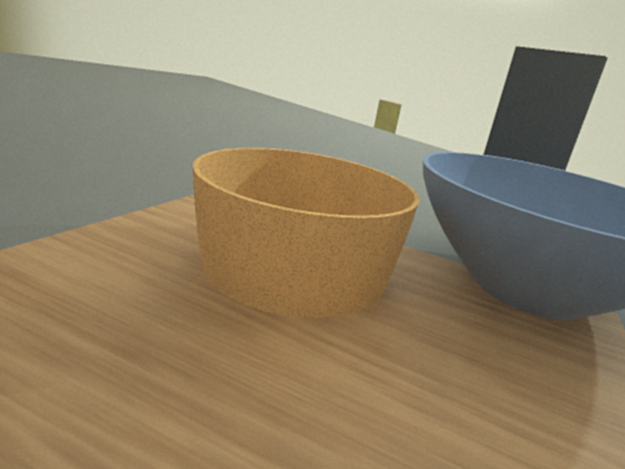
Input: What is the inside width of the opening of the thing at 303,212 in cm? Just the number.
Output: 12
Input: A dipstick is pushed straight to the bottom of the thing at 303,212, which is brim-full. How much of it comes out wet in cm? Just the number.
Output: 6
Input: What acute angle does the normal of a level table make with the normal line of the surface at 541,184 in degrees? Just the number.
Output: 64
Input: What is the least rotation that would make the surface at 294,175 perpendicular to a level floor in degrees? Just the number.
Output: 6
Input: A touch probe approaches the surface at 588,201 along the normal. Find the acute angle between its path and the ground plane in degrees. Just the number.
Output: 27
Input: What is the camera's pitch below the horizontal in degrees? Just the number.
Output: 22
